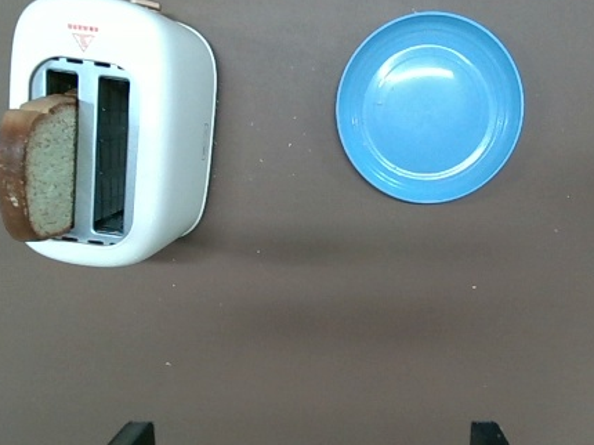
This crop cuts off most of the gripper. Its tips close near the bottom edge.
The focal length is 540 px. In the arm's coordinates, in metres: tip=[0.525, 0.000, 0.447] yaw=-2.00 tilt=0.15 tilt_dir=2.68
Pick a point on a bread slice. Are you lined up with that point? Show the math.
Bread slice: pixel (37, 131)
Spot straight below the gripper: (341, 190)
Gap right in the image ≈ -0.210 m
Gap up in the image ≈ 0.082 m
Image right, in the arm's axes = (cos(yaw), sin(yaw)) = (cos(-2.00), sin(-2.00)) = (-0.416, -0.909)
Image up, in the arm's axes = (-sin(yaw), cos(yaw)) = (0.909, -0.416)
Move = gap right × image right + gap up × image up = -0.210 × (-0.416, -0.909) + 0.082 × (0.909, -0.416) = (0.162, 0.157) m
Goal = tip + move = (0.525, 0.000) + (0.162, 0.157) = (0.687, 0.157) m
Distance to move = √(0.162² + 0.157²) = 0.226 m
Lined up (within 0.02 m)? 0.226 ≥ 0.02, so no
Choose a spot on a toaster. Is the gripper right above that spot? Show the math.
Toaster: pixel (140, 67)
Spot straight below the gripper: (341, 190)
Gap right in the image ≈ -0.154 m
Gap up in the image ≈ 0.128 m
Image right, in the arm's axes = (cos(yaw), sin(yaw)) = (cos(-2.00), sin(-2.00)) = (-0.416, -0.909)
Image up, in the arm's axes = (-sin(yaw), cos(yaw)) = (0.909, -0.416)
Move = gap right × image right + gap up × image up = -0.154 × (-0.416, -0.909) + 0.128 × (0.909, -0.416) = (0.180, 0.087) m
Goal = tip + move = (0.525, 0.000) + (0.180, 0.087) = (0.705, 0.087) m
Distance to move = √(0.180² + 0.087²) = 0.200 m
Lined up (within 0.02 m)? 0.200 ≥ 0.02, so no
